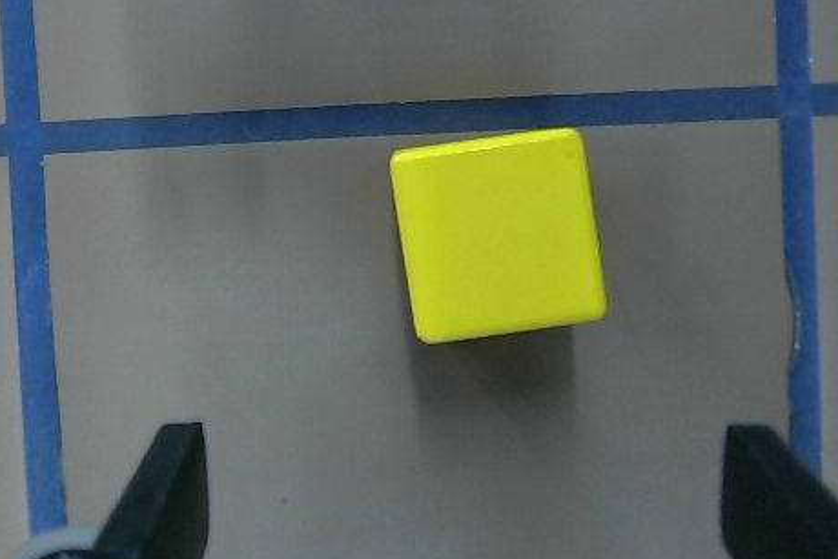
| the block grasp width (cm) | 5.0 |
